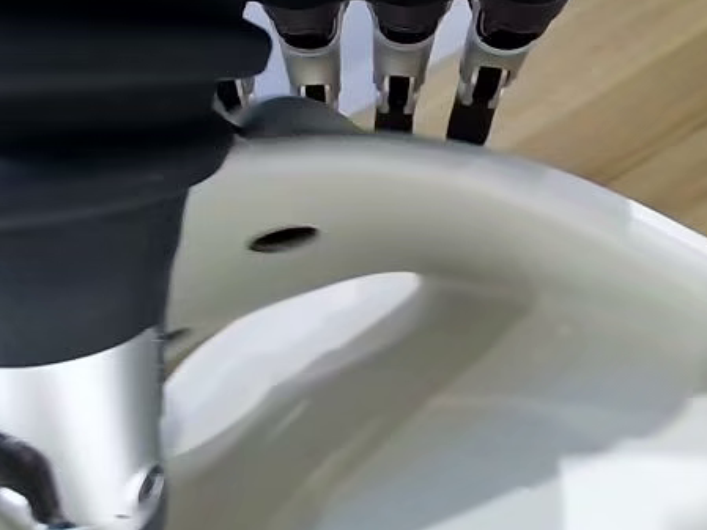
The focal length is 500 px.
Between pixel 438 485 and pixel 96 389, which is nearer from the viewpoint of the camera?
pixel 96 389

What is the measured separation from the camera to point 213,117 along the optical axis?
0.062m

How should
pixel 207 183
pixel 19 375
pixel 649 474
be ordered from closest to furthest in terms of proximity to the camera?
1. pixel 19 375
2. pixel 207 183
3. pixel 649 474

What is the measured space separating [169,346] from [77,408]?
0.235 feet

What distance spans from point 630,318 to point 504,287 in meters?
0.031

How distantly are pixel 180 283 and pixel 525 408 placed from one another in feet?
0.321

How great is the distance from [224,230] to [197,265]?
1.4 centimetres

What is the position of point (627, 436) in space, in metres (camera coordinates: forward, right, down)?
(0.135, 0.074, 0.046)

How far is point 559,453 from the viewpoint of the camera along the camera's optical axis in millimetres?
134

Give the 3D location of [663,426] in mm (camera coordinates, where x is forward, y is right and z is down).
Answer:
(135, 84, 44)

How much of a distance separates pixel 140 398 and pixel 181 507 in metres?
0.082

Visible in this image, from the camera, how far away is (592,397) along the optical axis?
136 millimetres

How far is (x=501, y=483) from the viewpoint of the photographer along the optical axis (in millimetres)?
132

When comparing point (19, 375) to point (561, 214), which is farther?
point (561, 214)

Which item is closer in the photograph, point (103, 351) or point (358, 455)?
point (103, 351)

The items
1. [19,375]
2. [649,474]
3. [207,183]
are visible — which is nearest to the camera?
[19,375]

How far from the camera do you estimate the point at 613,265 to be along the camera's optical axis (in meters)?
0.107

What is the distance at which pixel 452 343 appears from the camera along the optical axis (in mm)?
148

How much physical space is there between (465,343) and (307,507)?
0.206ft

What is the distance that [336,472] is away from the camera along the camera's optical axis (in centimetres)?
14.3

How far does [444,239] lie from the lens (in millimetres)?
115

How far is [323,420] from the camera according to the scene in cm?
15.0

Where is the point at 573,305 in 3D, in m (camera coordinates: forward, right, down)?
(0.126, 0.056, 0.010)
